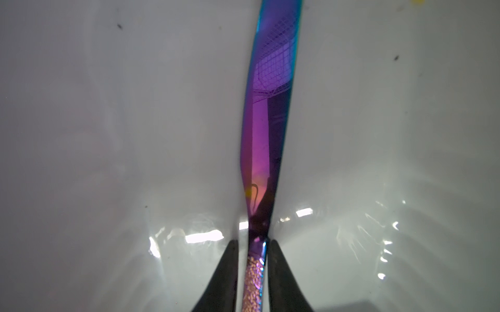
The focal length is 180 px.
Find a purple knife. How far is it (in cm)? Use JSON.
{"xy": [266, 121], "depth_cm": 7.1}
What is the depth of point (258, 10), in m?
0.064
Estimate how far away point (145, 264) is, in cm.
9.2
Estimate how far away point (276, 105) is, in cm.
6.9
